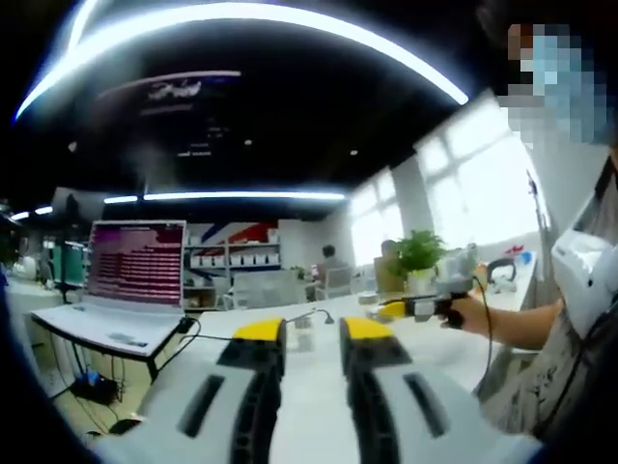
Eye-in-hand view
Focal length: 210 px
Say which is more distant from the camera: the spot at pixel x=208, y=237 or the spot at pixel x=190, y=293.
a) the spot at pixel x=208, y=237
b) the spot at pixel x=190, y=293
a
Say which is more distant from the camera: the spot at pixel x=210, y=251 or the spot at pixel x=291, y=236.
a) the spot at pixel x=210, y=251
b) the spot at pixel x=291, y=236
b
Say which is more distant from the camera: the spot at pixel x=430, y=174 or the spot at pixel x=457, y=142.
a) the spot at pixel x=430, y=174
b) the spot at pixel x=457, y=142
a
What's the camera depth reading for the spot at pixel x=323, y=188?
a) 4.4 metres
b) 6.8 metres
a
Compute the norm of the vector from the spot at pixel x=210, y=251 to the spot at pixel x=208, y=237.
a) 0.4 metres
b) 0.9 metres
a
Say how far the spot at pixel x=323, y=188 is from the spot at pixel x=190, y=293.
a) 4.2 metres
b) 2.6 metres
a
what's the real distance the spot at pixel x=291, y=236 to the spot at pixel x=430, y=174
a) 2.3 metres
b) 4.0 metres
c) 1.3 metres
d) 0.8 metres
b
